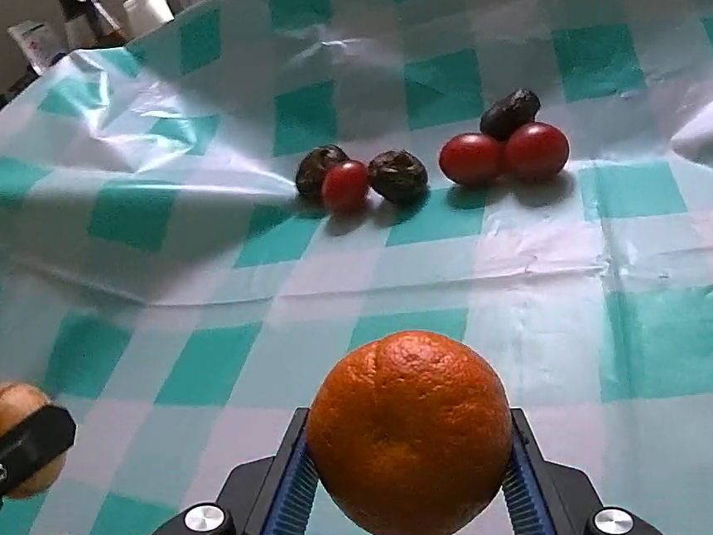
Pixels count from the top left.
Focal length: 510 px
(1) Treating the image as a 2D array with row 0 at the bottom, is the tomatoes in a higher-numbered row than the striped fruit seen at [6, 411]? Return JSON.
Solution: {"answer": "yes"}
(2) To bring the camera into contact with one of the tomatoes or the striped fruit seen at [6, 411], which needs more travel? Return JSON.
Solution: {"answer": "the tomatoes"}
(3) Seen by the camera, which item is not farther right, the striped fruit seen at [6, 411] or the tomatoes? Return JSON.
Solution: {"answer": "the striped fruit"}
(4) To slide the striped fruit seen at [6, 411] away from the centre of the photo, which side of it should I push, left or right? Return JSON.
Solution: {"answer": "right"}
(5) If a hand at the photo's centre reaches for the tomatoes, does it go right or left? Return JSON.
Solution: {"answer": "right"}
